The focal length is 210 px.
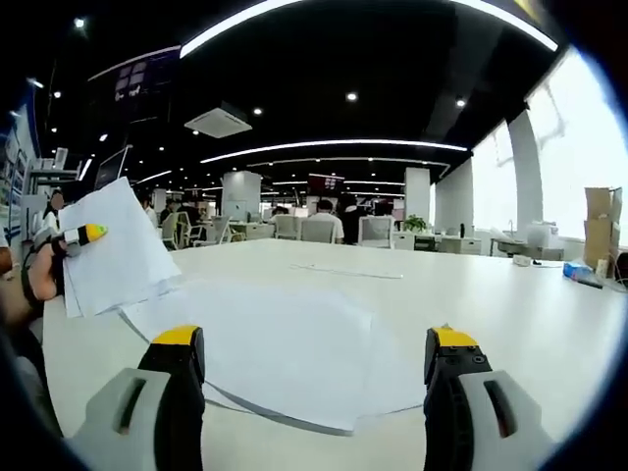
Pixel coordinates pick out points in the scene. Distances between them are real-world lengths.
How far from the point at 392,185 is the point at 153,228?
592.7 centimetres

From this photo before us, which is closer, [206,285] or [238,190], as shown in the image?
[206,285]

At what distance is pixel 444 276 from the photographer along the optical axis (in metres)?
0.487

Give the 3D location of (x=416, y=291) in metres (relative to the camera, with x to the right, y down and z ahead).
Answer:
(0.205, 0.108, 0.370)

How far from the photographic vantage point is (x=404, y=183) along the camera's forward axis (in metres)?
5.433

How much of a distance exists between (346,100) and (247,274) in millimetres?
3310

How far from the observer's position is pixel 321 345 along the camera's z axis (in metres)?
0.195

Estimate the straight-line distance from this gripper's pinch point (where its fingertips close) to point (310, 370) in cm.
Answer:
6.7

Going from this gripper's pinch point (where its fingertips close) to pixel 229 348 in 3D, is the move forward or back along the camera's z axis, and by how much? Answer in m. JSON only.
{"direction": "forward", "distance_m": 0.042}

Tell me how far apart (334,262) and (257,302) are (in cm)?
37.3

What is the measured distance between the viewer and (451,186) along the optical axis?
4693mm

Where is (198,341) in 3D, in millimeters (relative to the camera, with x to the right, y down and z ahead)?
(-62, 56, 89)

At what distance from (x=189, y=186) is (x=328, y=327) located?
231.56 inches

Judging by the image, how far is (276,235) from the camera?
396.9 centimetres

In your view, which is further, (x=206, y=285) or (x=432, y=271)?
(x=432, y=271)

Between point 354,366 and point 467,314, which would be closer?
point 354,366

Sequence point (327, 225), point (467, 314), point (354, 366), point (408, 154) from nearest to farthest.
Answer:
point (354, 366), point (467, 314), point (327, 225), point (408, 154)

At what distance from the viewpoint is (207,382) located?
0.384 ft

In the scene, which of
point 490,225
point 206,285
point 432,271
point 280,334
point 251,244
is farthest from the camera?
point 490,225

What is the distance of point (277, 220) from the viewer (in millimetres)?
3957

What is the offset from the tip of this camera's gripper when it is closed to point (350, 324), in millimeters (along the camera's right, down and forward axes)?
(35, 54, 118)

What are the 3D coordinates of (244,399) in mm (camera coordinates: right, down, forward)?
(-50, 116, 109)

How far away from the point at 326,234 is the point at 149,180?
5851 mm

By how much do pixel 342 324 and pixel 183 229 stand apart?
3129 millimetres

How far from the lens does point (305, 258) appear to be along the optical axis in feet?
2.216

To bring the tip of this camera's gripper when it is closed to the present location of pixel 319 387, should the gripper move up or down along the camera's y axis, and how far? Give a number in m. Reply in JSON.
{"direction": "down", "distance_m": 0.062}

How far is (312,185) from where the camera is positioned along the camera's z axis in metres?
3.108
